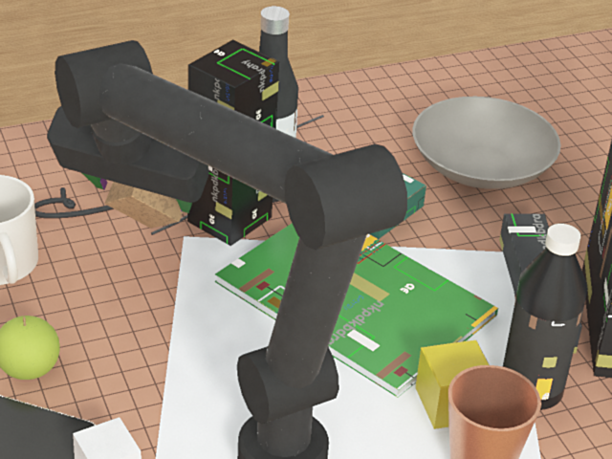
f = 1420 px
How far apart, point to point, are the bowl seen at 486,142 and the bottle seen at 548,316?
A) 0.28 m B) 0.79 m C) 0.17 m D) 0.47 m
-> D
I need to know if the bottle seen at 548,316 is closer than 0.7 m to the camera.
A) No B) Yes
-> A
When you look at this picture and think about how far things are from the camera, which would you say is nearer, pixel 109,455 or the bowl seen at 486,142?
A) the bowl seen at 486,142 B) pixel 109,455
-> B
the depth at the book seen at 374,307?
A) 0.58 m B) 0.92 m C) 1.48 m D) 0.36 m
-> C
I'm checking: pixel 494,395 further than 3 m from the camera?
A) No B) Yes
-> A
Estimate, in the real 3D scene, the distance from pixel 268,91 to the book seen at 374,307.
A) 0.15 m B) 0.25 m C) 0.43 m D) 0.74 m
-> B
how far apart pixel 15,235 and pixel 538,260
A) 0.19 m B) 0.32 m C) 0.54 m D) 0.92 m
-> C
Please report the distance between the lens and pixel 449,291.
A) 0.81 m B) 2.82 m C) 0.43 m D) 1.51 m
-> D
